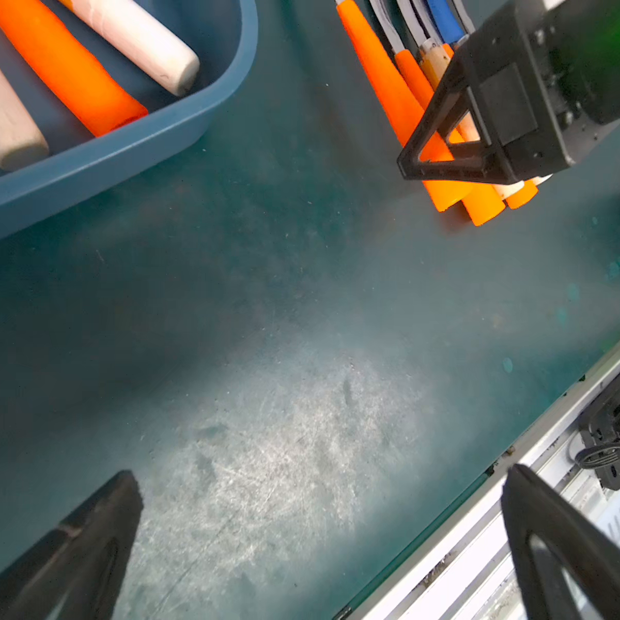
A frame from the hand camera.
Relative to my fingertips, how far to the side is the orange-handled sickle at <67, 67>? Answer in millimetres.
Just about 125 mm to the left.
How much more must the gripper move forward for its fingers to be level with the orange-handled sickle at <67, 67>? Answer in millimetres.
Approx. 148 mm.
